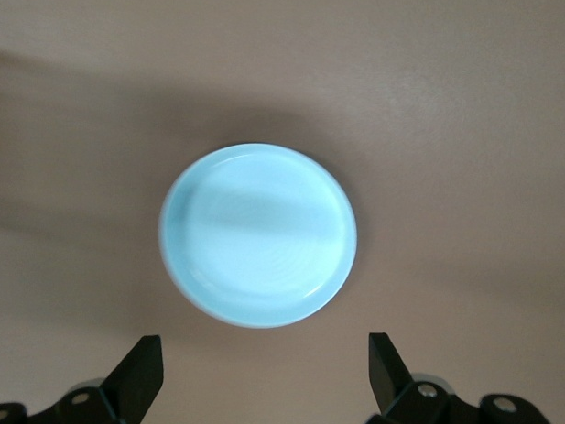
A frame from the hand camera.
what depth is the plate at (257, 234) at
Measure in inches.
13.7
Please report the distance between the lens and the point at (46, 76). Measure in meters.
0.319
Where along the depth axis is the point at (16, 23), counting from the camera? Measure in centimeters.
30.8
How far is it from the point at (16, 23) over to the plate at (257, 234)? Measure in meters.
0.280
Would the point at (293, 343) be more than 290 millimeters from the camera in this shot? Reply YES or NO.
YES
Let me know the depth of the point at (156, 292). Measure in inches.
14.7
